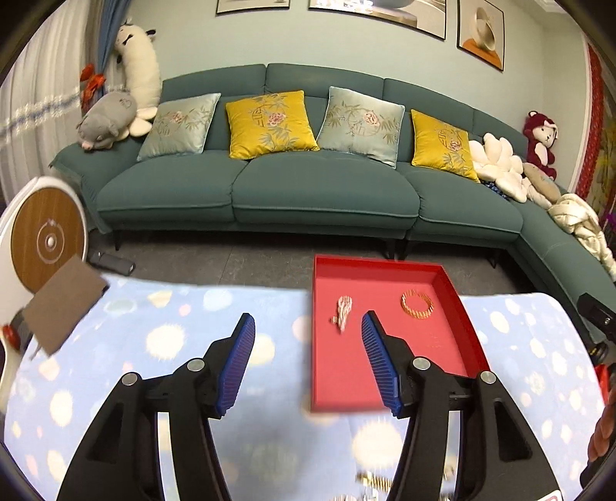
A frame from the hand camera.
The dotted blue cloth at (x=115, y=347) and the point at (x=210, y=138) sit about 1.150 m from each other.
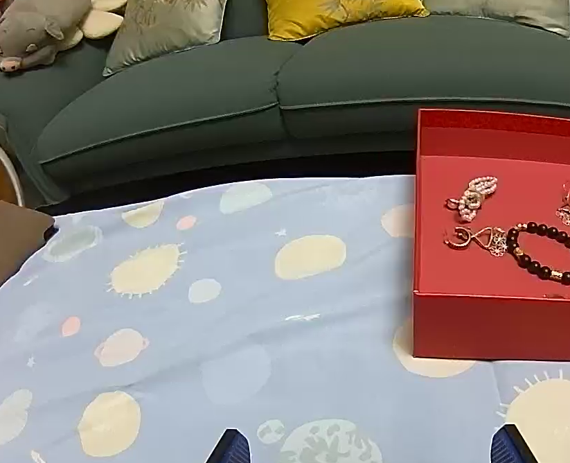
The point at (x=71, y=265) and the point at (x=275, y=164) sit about 0.766 m from each other.
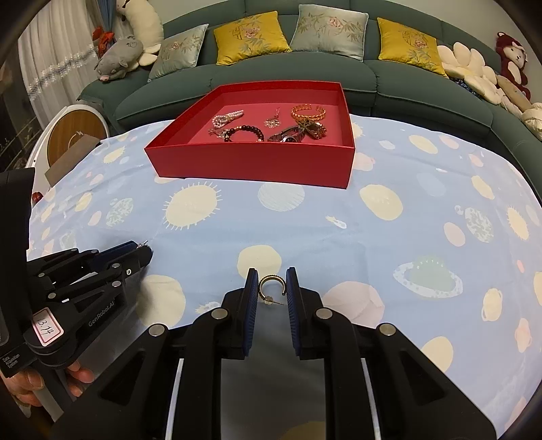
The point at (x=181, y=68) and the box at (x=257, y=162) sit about 1.272 m from each other.
